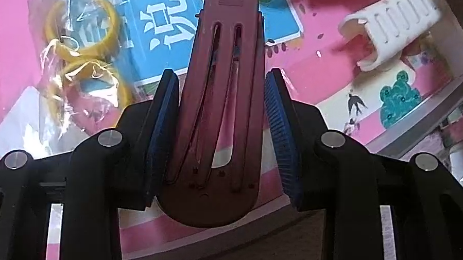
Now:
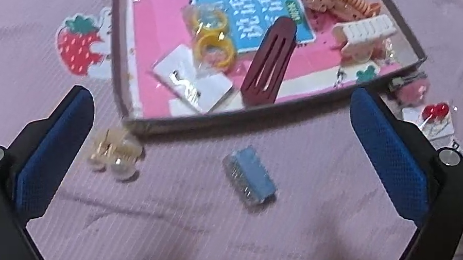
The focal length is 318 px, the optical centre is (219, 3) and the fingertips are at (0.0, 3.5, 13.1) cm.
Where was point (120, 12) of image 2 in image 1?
out of view
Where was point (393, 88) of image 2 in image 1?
[446, 125]
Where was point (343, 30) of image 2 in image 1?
[366, 26]
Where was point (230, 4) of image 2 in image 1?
out of view
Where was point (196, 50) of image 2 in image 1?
[51, 99]
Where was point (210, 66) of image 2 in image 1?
[85, 124]
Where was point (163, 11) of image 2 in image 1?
[9, 7]
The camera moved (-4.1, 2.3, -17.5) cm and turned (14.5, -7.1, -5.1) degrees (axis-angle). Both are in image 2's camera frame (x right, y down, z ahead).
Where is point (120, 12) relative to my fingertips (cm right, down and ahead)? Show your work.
Same point in image 1: out of view, so can't triangulate
Estimated depth ≈ 31.2 cm
Right of the camera ≈ -10.1 cm
Down from the camera ≈ 0.9 cm
From the fingertips = (right, down, depth) - fingertips = (-10.1, 0.9, 31.2) - (0.0, 3.5, 13.1) = (-10.1, -2.6, 18.1) cm
Between the fingers? no
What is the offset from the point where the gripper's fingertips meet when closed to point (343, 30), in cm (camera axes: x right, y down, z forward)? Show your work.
Same point in image 1: (366, 26)
Lens distortion: large, but it mostly cancels out here
With the camera's turn undone = (366, 26) rotated by (-14.5, 7.1, 5.1) degrees = (421, 132)
Disparity in y = 132 - 30 = 102 px
Pixels from centre = 132 - 3 = 129 px
Depth = (focal length × move down - pixels from centre × move ahead) / disparity = (318 × 2.3 - 129 × (-17.5)) / 102 = (731.4 - (-2257.5)) / 102 = 2988.9 / 102 = 29.3 cm
Right of the camera ≈ 12.1 cm
Down from the camera ≈ 2.6 cm
From the fingertips = (right, down, depth) - fingertips = (12.1, 2.6, 29.3) - (0.0, 3.5, 13.1) = (12.1, -0.9, 16.2) cm
Between the fingers? no
